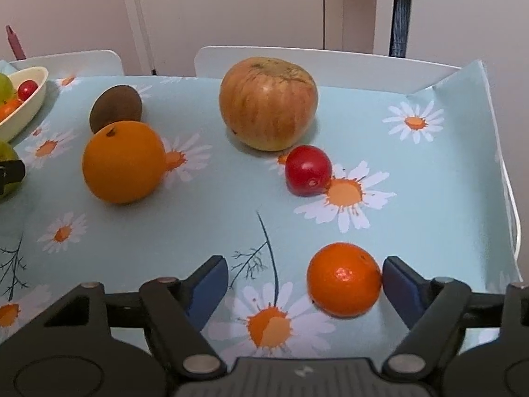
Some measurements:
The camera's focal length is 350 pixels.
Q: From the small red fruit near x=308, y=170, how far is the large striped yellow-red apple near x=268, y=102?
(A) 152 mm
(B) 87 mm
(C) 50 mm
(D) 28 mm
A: C
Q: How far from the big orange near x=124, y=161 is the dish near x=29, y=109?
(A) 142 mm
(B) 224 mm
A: B
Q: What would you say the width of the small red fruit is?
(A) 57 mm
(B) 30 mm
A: B
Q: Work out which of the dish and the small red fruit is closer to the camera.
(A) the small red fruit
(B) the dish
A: A
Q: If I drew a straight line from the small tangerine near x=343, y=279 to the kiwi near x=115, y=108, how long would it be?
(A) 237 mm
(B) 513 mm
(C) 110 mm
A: A
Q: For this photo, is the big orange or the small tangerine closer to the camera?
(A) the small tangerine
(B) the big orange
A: A
